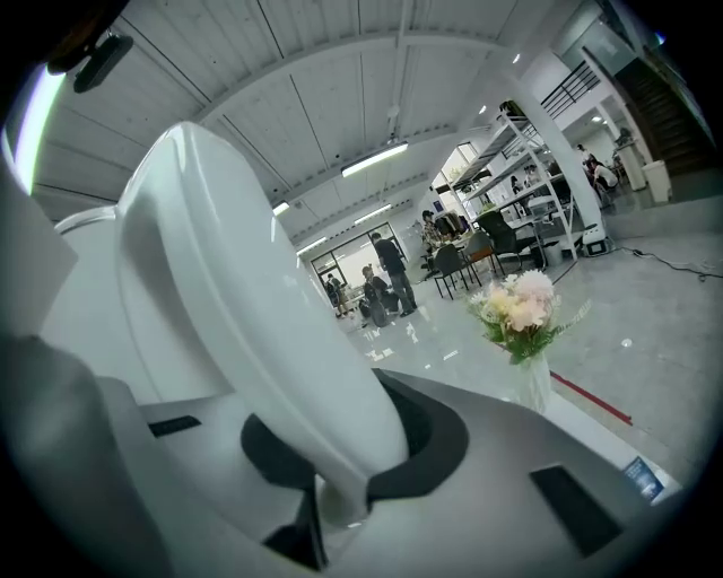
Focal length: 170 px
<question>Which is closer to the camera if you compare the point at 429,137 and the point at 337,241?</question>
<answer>the point at 429,137</answer>
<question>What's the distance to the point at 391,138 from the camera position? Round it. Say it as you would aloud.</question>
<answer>two hundred fifty-four centimetres</answer>
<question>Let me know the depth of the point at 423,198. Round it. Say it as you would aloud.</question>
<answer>four hundred eighty-three centimetres</answer>
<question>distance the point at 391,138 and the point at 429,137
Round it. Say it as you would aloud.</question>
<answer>eighty-nine centimetres</answer>
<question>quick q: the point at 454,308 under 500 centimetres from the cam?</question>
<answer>yes</answer>
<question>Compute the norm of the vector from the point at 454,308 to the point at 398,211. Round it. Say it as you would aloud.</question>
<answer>three hundred seventy-six centimetres</answer>
